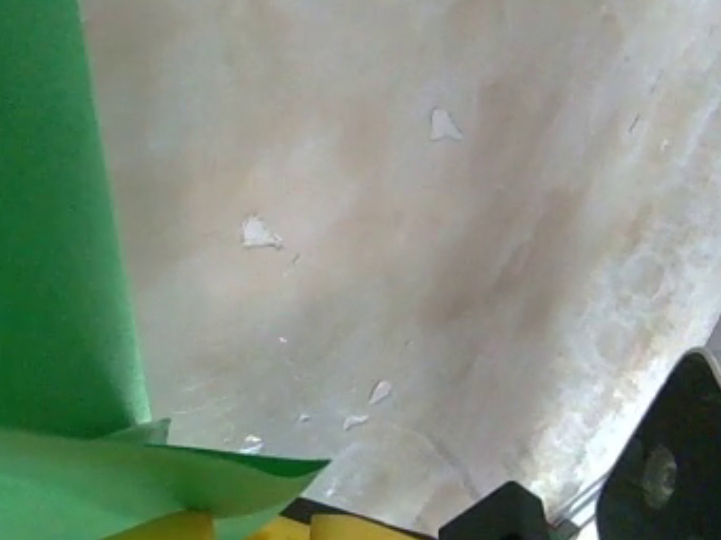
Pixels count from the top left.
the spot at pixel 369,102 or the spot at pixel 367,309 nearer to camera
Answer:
spot at pixel 369,102
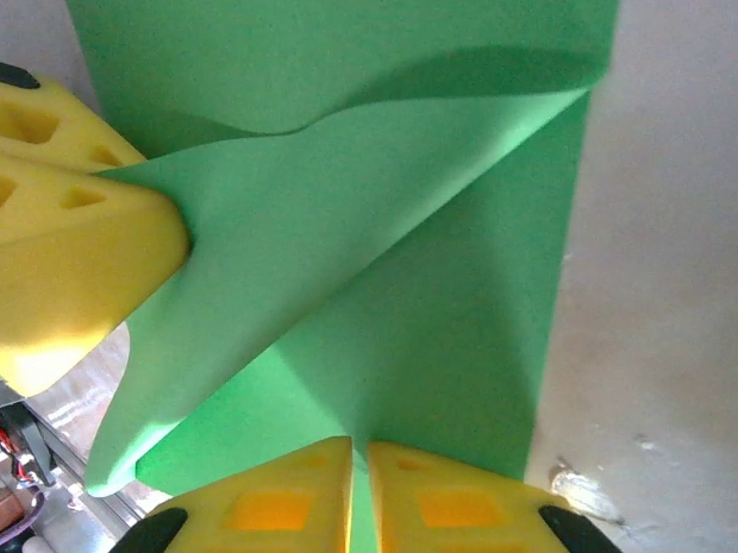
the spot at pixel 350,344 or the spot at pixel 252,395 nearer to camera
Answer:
spot at pixel 350,344
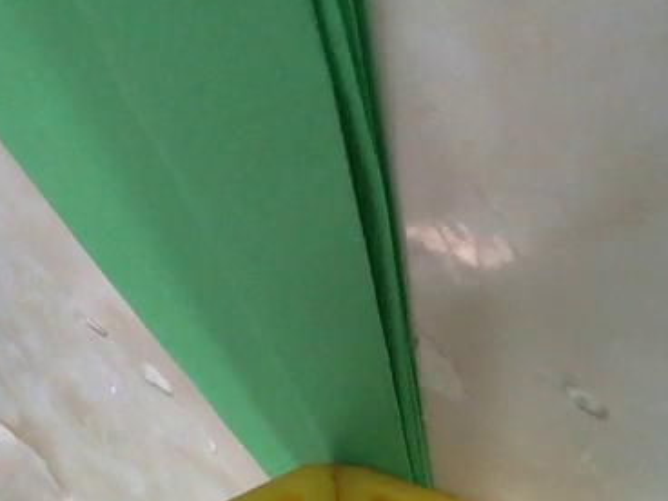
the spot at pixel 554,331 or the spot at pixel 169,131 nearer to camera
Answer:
spot at pixel 554,331
